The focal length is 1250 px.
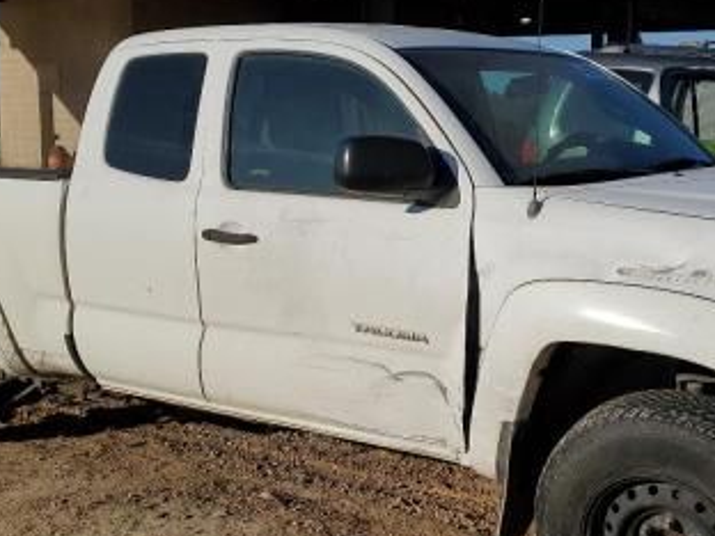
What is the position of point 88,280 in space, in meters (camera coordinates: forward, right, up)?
(5.21, -1.09, -0.06)

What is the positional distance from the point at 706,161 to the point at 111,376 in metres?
2.57

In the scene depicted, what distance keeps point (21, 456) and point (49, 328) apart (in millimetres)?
834

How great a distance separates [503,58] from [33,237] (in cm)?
213

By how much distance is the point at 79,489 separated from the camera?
5.41m

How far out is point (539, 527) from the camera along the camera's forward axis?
3715 mm

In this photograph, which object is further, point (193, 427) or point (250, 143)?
point (193, 427)

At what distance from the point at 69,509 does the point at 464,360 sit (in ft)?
6.66

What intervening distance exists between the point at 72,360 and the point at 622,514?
8.95 ft

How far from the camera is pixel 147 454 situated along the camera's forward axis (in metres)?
5.86

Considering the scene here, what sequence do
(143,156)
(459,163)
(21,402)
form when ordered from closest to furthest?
(459,163) → (143,156) → (21,402)

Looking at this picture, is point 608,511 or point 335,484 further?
point 335,484

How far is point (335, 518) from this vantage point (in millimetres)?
4894

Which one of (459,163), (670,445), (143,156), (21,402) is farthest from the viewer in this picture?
(21,402)

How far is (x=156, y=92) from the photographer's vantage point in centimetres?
511

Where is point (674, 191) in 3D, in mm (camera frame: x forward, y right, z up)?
(3881, 999, 244)

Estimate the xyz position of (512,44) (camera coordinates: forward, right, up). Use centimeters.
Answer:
(500, 62, 89)

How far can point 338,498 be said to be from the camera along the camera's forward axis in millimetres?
5144

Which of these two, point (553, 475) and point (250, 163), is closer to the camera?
point (553, 475)

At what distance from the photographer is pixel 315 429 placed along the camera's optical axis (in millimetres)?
4546

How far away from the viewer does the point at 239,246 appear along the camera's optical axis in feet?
15.0

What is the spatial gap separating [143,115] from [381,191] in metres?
1.53

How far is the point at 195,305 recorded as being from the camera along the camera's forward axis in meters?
4.79
